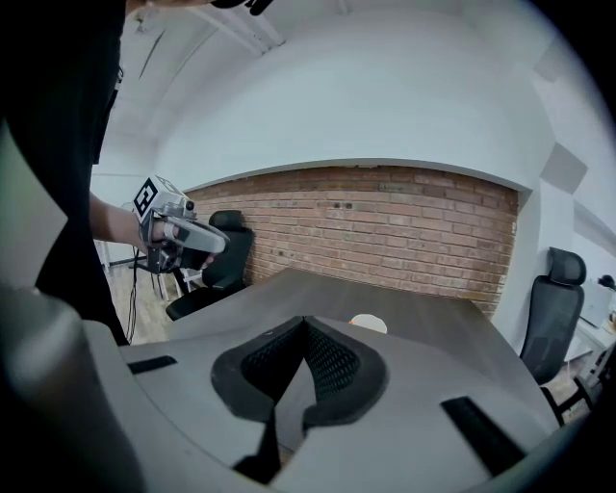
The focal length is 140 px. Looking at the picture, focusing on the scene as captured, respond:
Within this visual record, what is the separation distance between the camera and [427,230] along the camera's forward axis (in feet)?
2.137

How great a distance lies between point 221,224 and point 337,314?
1.136 metres

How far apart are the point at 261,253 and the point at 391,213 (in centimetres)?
97.0

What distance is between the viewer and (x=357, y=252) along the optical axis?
0.831 m

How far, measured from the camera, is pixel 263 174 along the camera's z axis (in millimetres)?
1039

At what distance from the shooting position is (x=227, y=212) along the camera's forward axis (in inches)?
44.46

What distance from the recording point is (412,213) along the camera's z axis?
2.218 feet

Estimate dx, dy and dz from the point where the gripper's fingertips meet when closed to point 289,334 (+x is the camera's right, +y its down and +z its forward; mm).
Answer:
(-6, 4, -23)

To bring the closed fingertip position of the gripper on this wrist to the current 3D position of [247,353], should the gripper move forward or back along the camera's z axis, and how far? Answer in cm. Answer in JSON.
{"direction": "back", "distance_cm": 5.0}

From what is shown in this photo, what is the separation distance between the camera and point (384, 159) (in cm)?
59.4

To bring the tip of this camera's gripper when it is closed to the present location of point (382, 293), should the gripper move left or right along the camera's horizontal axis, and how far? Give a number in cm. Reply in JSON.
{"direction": "right", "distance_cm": 40.0}

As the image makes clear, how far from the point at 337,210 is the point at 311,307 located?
0.566m

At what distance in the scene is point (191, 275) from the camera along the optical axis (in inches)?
46.81

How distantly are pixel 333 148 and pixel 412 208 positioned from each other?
526 mm

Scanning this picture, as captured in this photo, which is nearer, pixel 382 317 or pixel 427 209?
pixel 382 317

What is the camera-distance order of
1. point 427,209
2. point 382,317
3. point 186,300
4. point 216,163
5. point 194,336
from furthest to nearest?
point 216,163 → point 186,300 → point 427,209 → point 382,317 → point 194,336

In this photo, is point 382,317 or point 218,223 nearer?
point 382,317

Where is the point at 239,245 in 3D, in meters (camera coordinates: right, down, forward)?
(-0.576, -0.001, 1.128)

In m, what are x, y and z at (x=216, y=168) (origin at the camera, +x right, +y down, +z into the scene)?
(-0.836, -0.686, 1.088)

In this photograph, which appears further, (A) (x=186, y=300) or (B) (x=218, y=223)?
(B) (x=218, y=223)

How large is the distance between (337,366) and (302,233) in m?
0.914

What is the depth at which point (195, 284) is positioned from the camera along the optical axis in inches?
53.01

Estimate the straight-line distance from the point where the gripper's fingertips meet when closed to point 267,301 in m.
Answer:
0.550

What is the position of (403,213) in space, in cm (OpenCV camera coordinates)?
(51.1, -17.3, 69.6)

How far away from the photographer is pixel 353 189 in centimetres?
79.1

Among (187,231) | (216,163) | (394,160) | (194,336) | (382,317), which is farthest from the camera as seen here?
(216,163)

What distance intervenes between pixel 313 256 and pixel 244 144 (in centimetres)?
97.6
